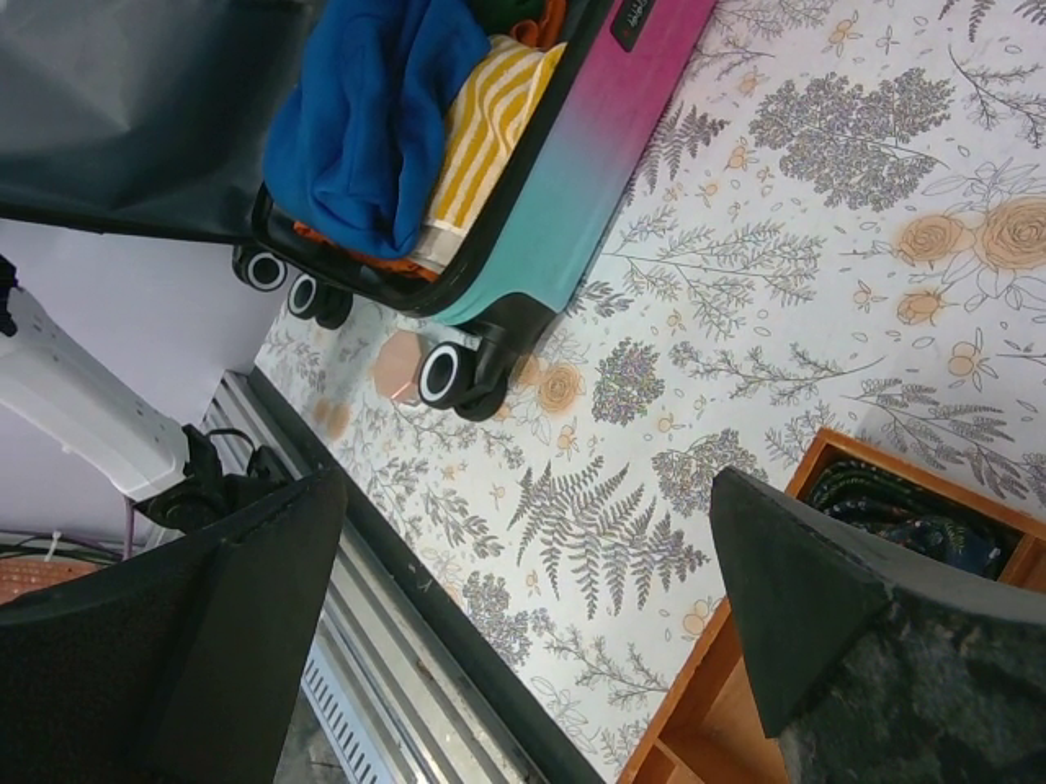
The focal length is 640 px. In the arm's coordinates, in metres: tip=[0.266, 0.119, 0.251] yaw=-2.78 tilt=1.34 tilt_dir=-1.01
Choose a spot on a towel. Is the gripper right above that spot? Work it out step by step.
Towel: at (357, 138)
Spot straight below the gripper: (838, 580)
Error right in the image ~ -0.224 m
Error up in the image ~ 0.308 m
Image right, in the arm's axes = (cos(yaw), sin(yaw)) = (cos(-2.78), sin(-2.78)) = (-0.935, -0.354)
Image up, in the arm's axes = (-sin(yaw), cos(yaw)) = (0.354, -0.935)
Move = error right * image right + error up * image up = -0.224 * (-0.935, -0.354) + 0.308 * (0.354, -0.935) = (0.318, -0.209) m
Goal = tip + move = (0.266, 0.119) + (0.318, -0.209) = (0.584, -0.090) m
Length of the move = sqrt(0.318**2 + (-0.209)**2) = 0.381 m
Lined up (within 0.02 m)? 0.381 >= 0.02, so no
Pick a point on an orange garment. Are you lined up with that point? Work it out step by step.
Orange garment: at (404, 268)
Spot straight below the gripper: (838, 580)
Error right in the image ~ -0.280 m
Error up in the image ~ 0.271 m
Image right, in the arm's axes = (cos(yaw), sin(yaw)) = (cos(-2.78), sin(-2.78)) = (-0.935, -0.354)
Image up, in the arm's axes = (-sin(yaw), cos(yaw)) = (0.354, -0.935)
Move = error right * image right + error up * image up = -0.280 * (-0.935, -0.354) + 0.271 * (0.354, -0.935) = (0.358, -0.154) m
Goal = tip + move = (0.266, 0.119) + (0.358, -0.154) = (0.624, -0.035) m
Length of the move = sqrt(0.358**2 + (-0.154)**2) = 0.390 m
Lined up (within 0.02 m)? 0.390 >= 0.02, so no
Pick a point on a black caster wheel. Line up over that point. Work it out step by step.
Black caster wheel: at (448, 371)
Spot straight below the gripper: (838, 580)
Error right in the image ~ -0.242 m
Error up in the image ~ 0.172 m
Image right, in the arm's axes = (cos(yaw), sin(yaw)) = (cos(-2.78), sin(-2.78)) = (-0.935, -0.354)
Image up, in the arm's axes = (-sin(yaw), cos(yaw)) = (0.354, -0.935)
Move = error right * image right + error up * image up = -0.242 * (-0.935, -0.354) + 0.172 * (0.354, -0.935) = (0.287, -0.075) m
Goal = tip + move = (0.266, 0.119) + (0.287, -0.075) = (0.553, 0.044) m
Length of the move = sqrt(0.287**2 + (-0.075)**2) = 0.297 m
Lined up before the move (within 0.02 m)? 0.297 >= 0.02, so no
